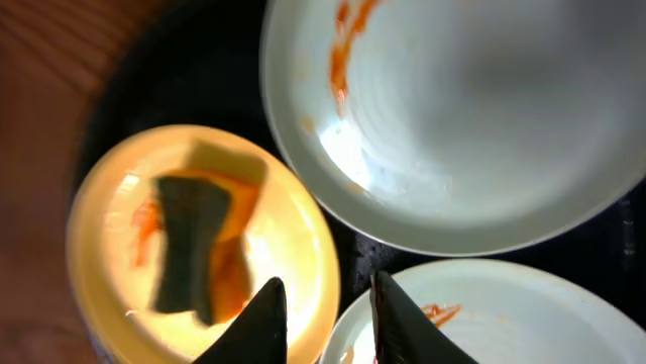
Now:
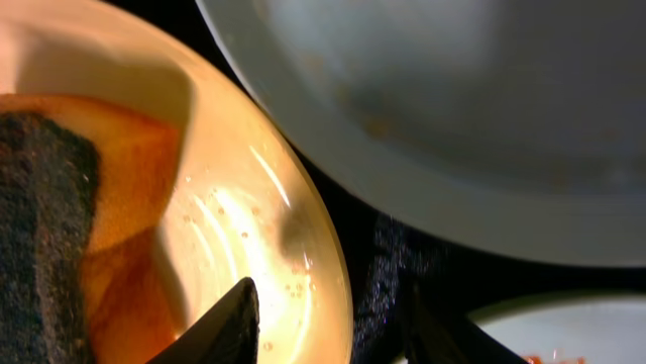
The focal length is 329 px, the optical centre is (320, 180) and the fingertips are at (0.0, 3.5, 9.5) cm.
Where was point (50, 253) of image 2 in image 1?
[203, 241]
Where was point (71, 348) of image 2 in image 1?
[204, 289]
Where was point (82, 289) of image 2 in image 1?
[210, 261]
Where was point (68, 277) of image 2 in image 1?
[207, 254]
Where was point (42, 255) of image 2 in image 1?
[200, 242]
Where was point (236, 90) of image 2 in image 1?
[286, 169]
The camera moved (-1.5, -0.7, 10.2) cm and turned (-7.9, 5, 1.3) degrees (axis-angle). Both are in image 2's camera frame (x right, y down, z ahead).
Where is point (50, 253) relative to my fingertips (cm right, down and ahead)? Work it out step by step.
In image 1: (203, 241)
Lens distortion: small
Without the rotation = (203, 241) rotated by (7.9, -5, -1.3) degrees = (173, 199)
Disparity in x = 173 − 50 = 123 px
Pixels from centre = 173 − 320 = -147 px
Depth = (focal length × move right − pixels from centre × move ahead) ÷ disparity = (329 × (-1.5) − (-147) × 10.2) ÷ 123 = (-493.5 − (-1499.4)) ÷ 123 = 1005.9 ÷ 123 = 8.2 cm
Right of the camera = (x − centre x) × depth ÷ focal length = (50 − 320) × 8.2 ÷ 329 = -6.7 cm
Down from the camera = (y − centre y) × depth ÷ focal length = (253 − 180) × 8.2 ÷ 329 = 1.8 cm
From the fingertips = (right, down, depth) − fingertips = (-6.7, 1.8, 8.2) − (0.0, 3.5, 9.5) = (-6.7, -1.7, -1.3) cm
Is that point where the fingertips would close? no
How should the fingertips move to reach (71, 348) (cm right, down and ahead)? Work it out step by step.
In image 1: (204, 289)
Lens distortion: small
Without the rotation = (204, 289) rotated by (7.9, -5, -1.3) degrees = (178, 246)
Disparity in x = 178 − 71 = 107 px
Pixels from centre = 178 − 320 = -142 px
Depth = (focal length × move right − pixels from centre × move ahead) ÷ disparity = (329 × (-1.5) − (-142) × 10.2) ÷ 107 = (-493.5 − (-1448.4)) ÷ 107 = 954.9 ÷ 107 = 8.9 cm
Right of the camera = (x − centre x) × depth ÷ focal length = (71 − 320) × 8.9 ÷ 329 = -6.7 cm
Down from the camera = (y − centre y) × depth ÷ focal length = (348 − 180) × 8.9 ÷ 329 = 4.5 cm
From the fingertips = (right, down, depth) − fingertips = (-6.7, 4.5, 8.9) − (0.0, 3.5, 9.5) = (-6.7, 1.0, -0.6) cm
Is that point where the fingertips would close? no
